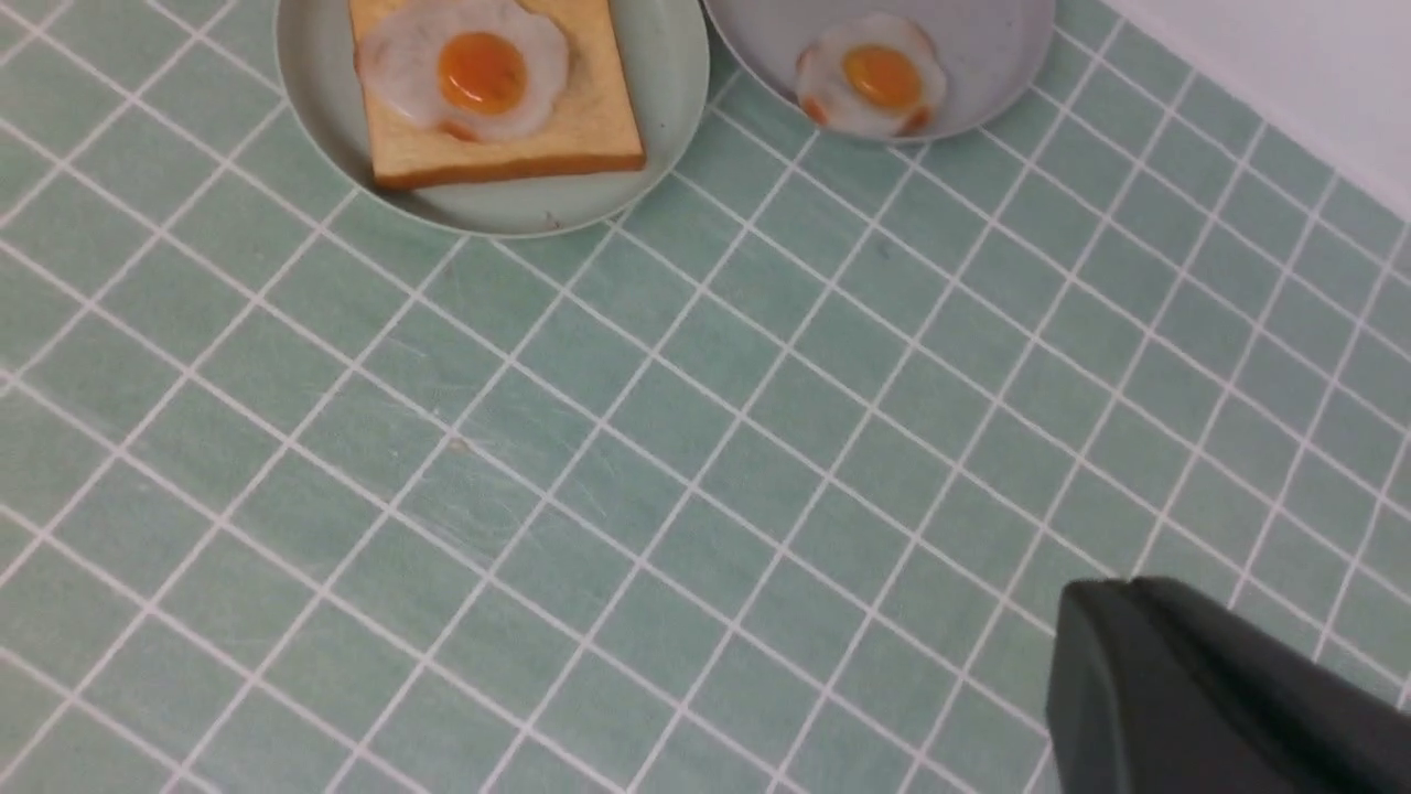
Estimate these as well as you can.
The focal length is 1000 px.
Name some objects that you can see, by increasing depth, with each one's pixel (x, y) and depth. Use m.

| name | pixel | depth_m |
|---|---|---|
| fried egg | [467, 70] | 0.434 |
| bread slice | [592, 126] | 0.447 |
| gray plate | [664, 45] | 0.479 |
| fried egg | [873, 74] | 0.491 |

